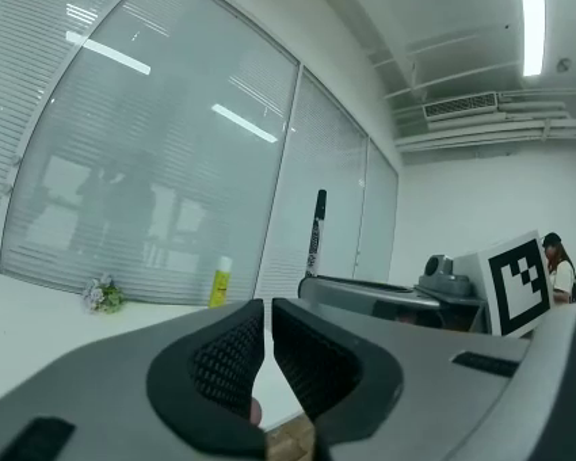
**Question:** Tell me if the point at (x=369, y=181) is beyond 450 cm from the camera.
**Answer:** no

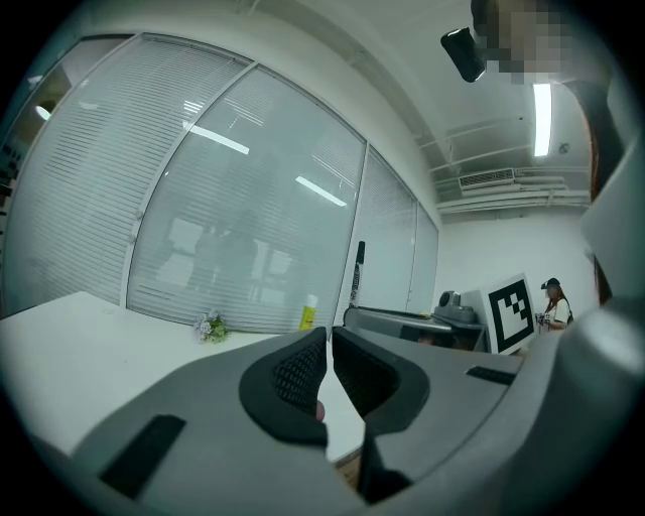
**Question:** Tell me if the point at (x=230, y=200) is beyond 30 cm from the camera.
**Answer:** yes

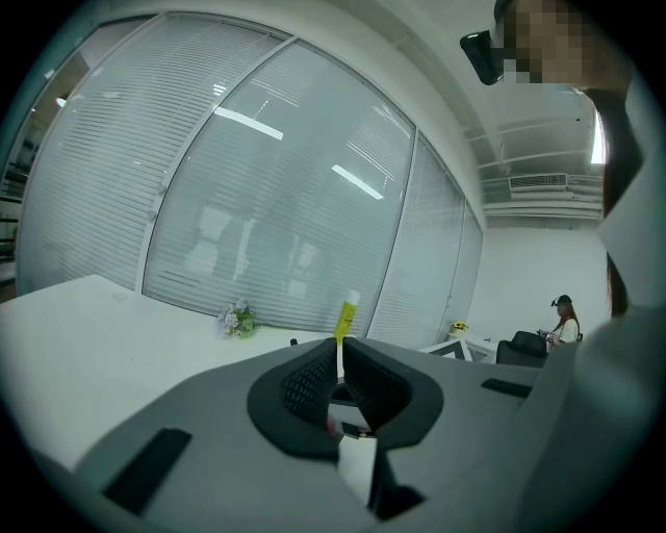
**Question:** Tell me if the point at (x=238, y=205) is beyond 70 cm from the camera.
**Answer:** no

